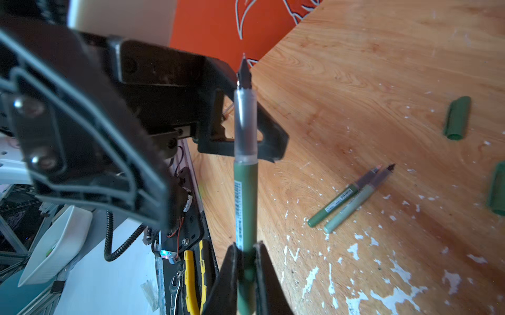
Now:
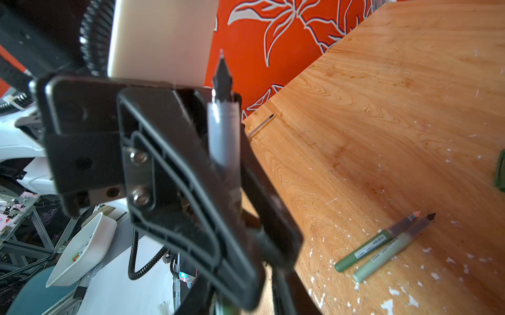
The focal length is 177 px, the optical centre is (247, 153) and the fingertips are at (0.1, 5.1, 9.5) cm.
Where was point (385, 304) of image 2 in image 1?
[351, 248]
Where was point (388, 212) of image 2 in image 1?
[355, 169]
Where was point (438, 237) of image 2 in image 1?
[396, 185]
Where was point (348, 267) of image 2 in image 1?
[319, 222]
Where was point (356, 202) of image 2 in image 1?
[327, 163]
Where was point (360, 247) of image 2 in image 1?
[330, 203]
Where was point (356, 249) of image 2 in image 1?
[327, 205]
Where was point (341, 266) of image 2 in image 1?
[313, 222]
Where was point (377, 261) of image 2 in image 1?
[344, 212]
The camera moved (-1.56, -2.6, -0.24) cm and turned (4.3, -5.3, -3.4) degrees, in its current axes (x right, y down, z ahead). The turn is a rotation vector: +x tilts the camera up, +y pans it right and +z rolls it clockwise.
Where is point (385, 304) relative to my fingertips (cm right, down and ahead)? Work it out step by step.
Same point in image 1: (351, 248)
Lens distortion: small, but non-square pixels can throw off triangulation
Depth by eye ≈ 19.8 cm
Right of the camera ≈ 15.5 cm
Down from the camera ≈ 15.9 cm
From the fingertips = (right, down, depth) − fingertips = (15.5, 15.9, 19.8) − (0.1, 5.1, 9.5) = (15.4, 10.8, 10.3) cm
Between the fingers? no
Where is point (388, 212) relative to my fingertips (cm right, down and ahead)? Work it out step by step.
Same point in image 1: (355, 169)
Lens distortion: small, but non-square pixels can throw off triangulation
Depth by eye ≈ 24.4 cm
Right of the camera ≈ 19.6 cm
Down from the camera ≈ 7.6 cm
From the fingertips = (right, down, depth) − fingertips = (19.6, 7.6, 24.4) − (0.1, 5.1, 9.5) = (19.5, 2.5, 14.9) cm
Between the fingers? no
